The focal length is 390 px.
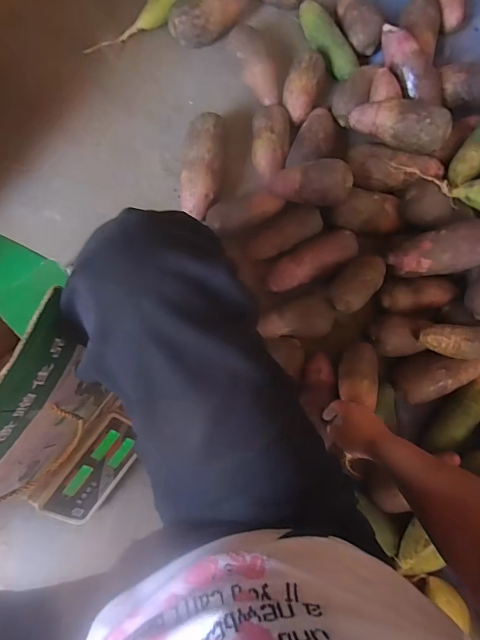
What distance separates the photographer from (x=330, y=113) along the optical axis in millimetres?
777

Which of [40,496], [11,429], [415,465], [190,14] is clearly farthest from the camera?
[190,14]

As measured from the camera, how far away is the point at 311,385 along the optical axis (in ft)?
2.157

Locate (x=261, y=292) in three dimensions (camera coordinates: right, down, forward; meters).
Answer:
(0.040, -0.050, 0.737)

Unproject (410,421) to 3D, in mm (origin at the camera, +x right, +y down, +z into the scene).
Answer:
(319, 191, 718)

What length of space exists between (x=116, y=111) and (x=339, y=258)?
546 millimetres

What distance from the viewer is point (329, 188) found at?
662 mm

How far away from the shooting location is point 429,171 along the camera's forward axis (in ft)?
2.232

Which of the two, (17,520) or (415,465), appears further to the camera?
(17,520)

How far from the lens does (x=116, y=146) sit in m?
0.816

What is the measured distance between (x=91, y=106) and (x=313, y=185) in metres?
0.503

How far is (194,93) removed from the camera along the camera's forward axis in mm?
817

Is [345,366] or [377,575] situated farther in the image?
[345,366]

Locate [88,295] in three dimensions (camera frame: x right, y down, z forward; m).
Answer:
(-0.109, -0.017, 0.288)

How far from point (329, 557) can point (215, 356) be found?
17.7cm

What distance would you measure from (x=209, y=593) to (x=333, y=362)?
20.38 inches

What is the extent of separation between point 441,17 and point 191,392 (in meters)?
0.907

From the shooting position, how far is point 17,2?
2.794 feet

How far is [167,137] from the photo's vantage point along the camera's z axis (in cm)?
81.3

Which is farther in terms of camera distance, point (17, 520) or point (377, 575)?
point (17, 520)

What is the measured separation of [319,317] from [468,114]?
493 mm

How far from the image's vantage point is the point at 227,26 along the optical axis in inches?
31.34

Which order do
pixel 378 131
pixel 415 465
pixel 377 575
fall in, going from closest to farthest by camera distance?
pixel 377 575 → pixel 415 465 → pixel 378 131
